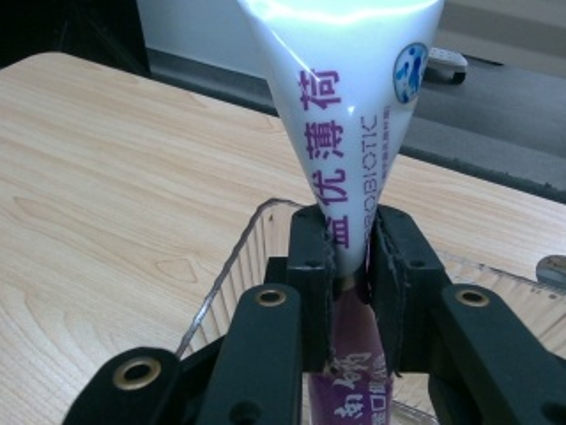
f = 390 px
- the surface at 416,328 vs the surface at 107,48 nearer: the surface at 416,328
- the surface at 43,293 vs the surface at 50,146 nearer: the surface at 43,293
- the surface at 430,85 vs the surface at 483,131 nearer: the surface at 483,131
